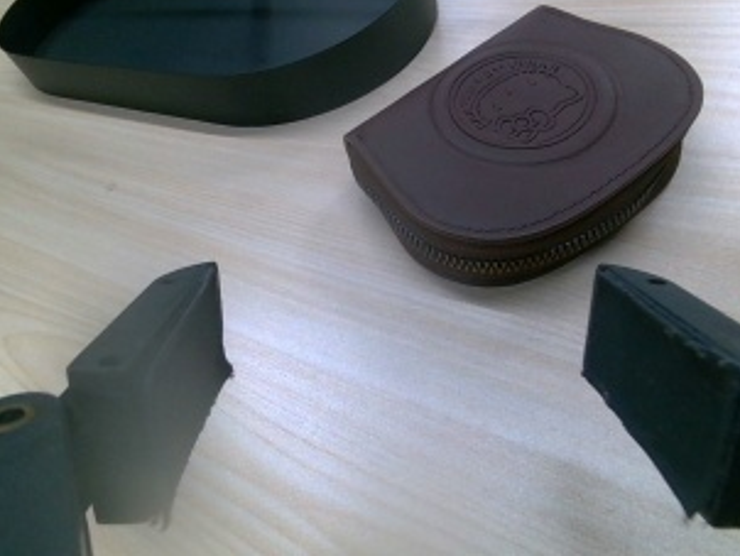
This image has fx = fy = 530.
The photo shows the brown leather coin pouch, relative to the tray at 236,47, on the right.
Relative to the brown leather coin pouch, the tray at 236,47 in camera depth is farther.
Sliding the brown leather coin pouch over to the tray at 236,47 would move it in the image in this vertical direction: up.
